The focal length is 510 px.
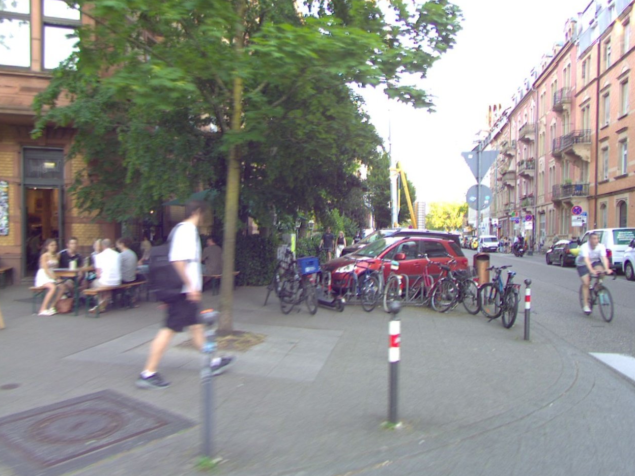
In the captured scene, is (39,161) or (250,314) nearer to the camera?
(250,314)

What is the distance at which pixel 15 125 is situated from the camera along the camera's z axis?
41.9ft

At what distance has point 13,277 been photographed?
12667 mm

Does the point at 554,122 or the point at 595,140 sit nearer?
the point at 595,140

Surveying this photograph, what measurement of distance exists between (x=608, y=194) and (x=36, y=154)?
3352 cm

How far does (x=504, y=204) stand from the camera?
227 ft

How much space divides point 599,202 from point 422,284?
2876cm

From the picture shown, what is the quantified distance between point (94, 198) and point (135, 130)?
2.87m

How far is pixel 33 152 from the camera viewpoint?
13.3 metres

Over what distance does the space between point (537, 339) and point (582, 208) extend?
28.9 meters

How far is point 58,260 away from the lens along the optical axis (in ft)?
29.0

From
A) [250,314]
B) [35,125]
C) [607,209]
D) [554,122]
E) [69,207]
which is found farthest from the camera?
[554,122]

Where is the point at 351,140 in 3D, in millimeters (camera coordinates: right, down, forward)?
(559, -1599, 8807)

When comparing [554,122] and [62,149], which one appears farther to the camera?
[554,122]

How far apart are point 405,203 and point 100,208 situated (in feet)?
204

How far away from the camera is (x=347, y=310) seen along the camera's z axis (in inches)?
386

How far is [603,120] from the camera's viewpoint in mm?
35533

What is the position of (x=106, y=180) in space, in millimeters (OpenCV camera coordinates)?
(-5100, -1332, 11723)

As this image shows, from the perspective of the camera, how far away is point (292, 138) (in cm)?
921

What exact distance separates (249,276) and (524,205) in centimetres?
4755

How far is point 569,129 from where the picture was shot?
139 ft

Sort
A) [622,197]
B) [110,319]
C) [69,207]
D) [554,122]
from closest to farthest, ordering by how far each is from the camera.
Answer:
[110,319] → [69,207] → [622,197] → [554,122]

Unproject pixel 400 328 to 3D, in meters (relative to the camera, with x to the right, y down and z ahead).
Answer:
(1.30, 1.40, 8.25)
